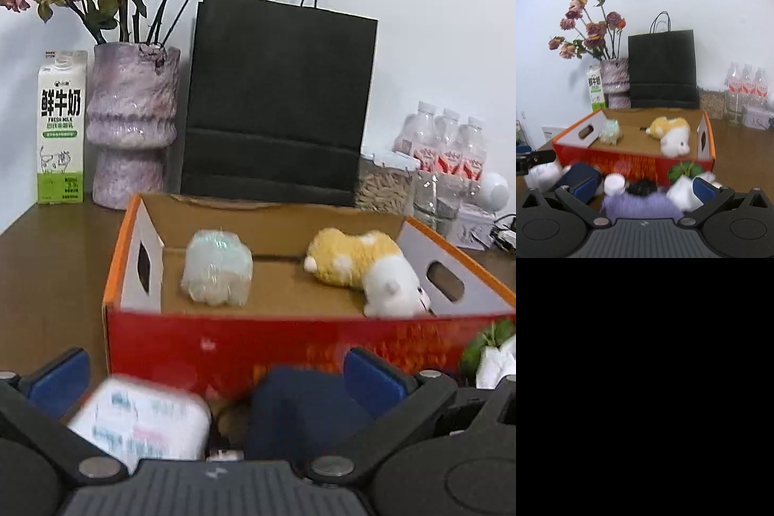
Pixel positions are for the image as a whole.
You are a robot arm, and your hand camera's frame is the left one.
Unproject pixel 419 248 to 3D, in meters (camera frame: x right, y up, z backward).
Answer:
(0.192, 0.011, -0.444)

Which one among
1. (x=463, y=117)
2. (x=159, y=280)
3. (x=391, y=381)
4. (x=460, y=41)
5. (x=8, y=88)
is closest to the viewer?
(x=391, y=381)

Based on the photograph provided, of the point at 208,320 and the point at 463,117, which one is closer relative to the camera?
the point at 208,320

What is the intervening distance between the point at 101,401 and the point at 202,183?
1.353ft

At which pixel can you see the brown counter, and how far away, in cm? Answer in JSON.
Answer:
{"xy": [8, 290], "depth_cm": 31.9}

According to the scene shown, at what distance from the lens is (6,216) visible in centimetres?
63.0

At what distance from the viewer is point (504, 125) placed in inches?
27.31

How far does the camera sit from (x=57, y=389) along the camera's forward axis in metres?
0.108

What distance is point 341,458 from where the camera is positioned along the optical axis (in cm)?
6.4

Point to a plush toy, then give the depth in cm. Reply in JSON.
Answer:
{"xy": [368, 269], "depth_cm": 39.1}

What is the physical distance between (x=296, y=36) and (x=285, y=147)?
0.162 meters

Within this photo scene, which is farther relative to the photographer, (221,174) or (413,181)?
(413,181)

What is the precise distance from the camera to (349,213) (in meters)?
0.456

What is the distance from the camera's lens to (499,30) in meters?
0.603

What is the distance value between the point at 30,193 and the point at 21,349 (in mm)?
469

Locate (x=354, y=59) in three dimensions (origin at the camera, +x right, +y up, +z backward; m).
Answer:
(0.142, 0.277, -0.500)

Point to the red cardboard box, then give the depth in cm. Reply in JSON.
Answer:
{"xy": [274, 349], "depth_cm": 23.2}

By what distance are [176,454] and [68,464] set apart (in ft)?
0.385

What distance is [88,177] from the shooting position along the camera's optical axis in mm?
588

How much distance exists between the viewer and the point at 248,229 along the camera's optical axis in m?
0.443

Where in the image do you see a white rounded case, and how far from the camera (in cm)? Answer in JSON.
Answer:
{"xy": [144, 421], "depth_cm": 17.3}
